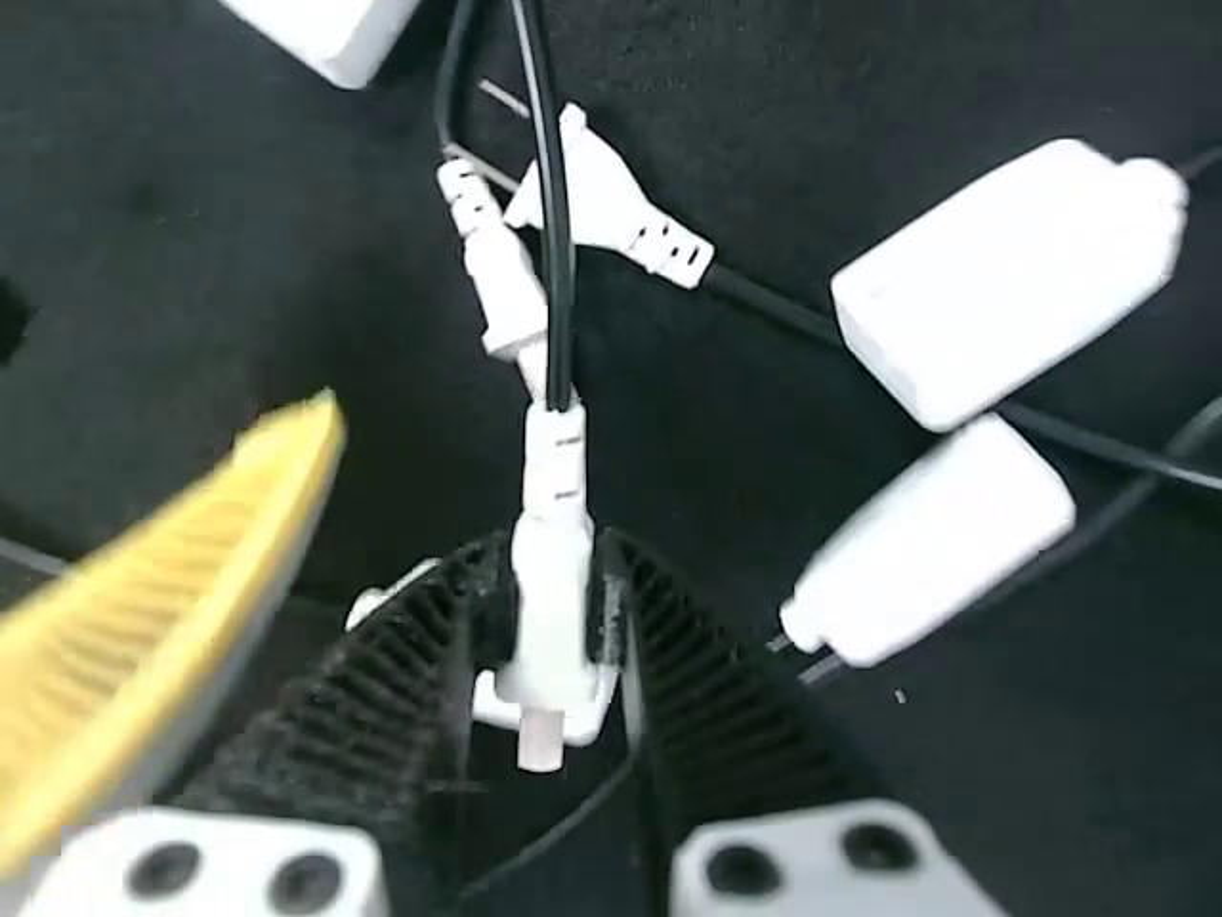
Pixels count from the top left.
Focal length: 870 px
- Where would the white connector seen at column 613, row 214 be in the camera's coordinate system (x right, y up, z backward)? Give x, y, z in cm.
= (0.3, 4.3, -16.2)
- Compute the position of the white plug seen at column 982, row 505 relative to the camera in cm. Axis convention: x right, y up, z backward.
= (6.4, -1.0, -14.7)
